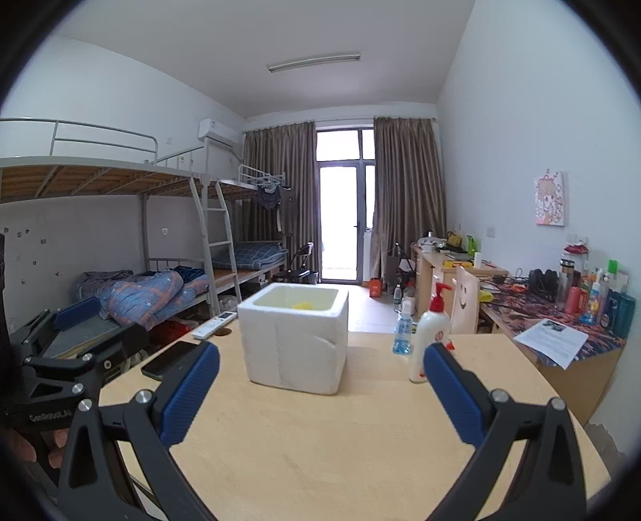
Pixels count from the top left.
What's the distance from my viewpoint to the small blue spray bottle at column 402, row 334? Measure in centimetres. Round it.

Depth: 53 cm.

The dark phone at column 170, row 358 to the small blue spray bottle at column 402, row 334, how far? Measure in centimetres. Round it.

Around 55 cm, point to point.

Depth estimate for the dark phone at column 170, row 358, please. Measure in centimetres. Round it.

47 cm.

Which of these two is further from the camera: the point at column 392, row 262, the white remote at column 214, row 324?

Farther: the point at column 392, row 262

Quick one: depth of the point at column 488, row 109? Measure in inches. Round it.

The camera is 55 in from the point at column 488, row 109.

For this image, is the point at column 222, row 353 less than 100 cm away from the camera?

yes

